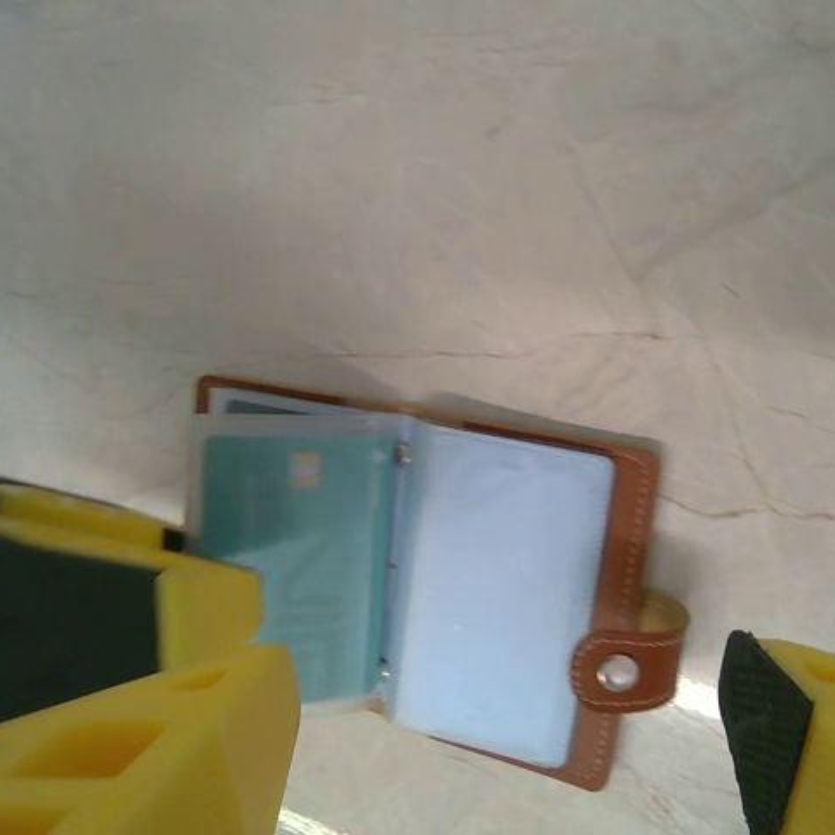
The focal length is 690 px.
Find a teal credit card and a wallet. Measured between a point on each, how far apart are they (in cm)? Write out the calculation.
Teal credit card: pixel (294, 505), depth ≈ 20.4 cm
Wallet: pixel (449, 561), depth ≈ 20.5 cm
Gap in the image plane ≈ 4.9 cm
Depth gap = 20.5 − 20.4 = 0.1 cm
Distance = √(gap in the image plane² + depth gap²) = √(4.9² + 0.1²) = 4.9 cm
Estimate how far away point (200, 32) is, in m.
0.227
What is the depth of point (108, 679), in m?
0.134
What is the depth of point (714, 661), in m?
0.195
